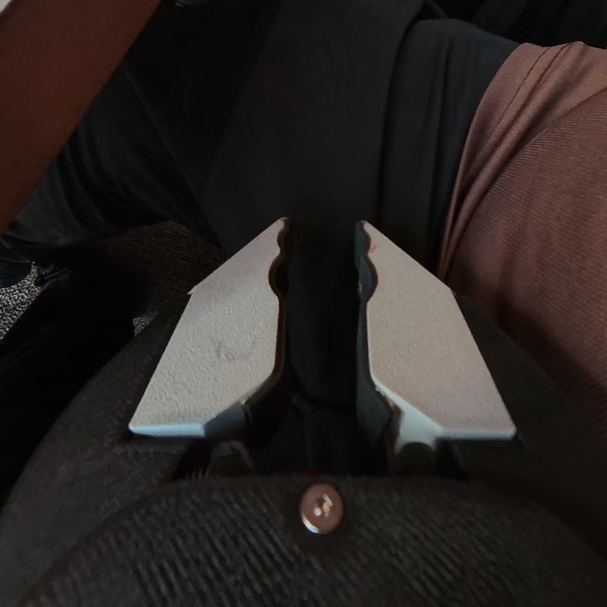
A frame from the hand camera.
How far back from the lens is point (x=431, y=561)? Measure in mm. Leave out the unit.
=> 49
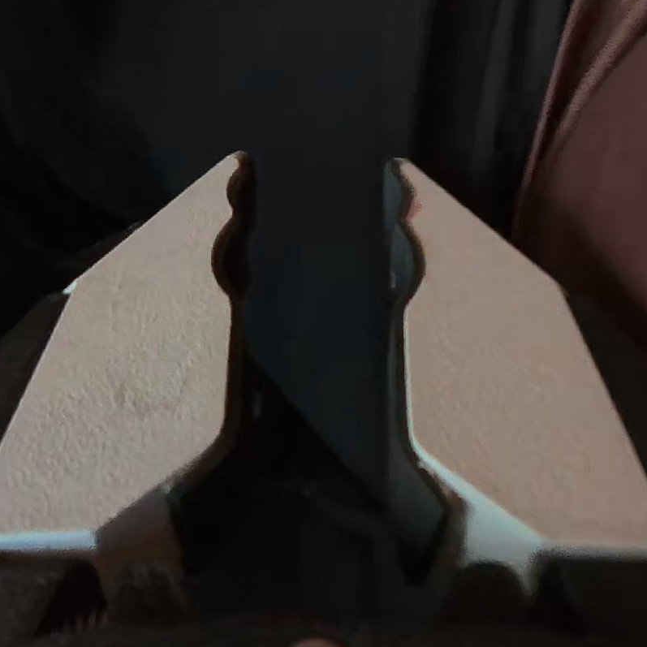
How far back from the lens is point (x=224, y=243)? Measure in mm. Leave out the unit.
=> 103
